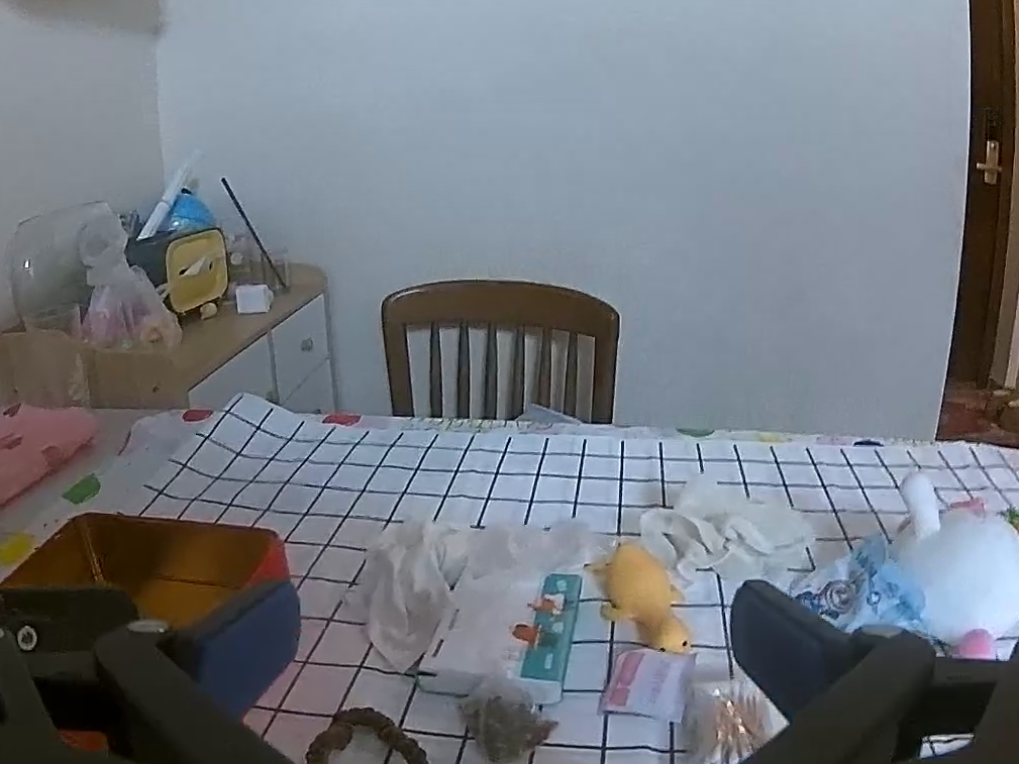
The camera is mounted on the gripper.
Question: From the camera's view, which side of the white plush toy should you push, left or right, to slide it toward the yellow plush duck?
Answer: Right

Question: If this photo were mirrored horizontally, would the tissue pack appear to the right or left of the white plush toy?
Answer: Right

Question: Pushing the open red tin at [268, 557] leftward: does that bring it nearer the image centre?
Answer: No

